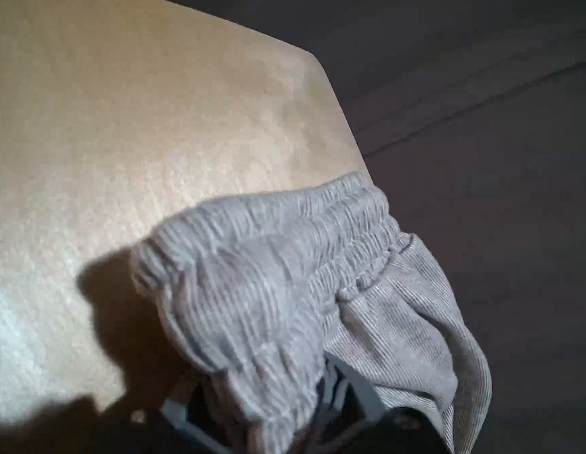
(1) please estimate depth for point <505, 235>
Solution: 72.8 centimetres
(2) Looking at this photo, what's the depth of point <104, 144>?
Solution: 10.2 centimetres
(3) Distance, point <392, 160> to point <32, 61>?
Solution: 79.0 centimetres
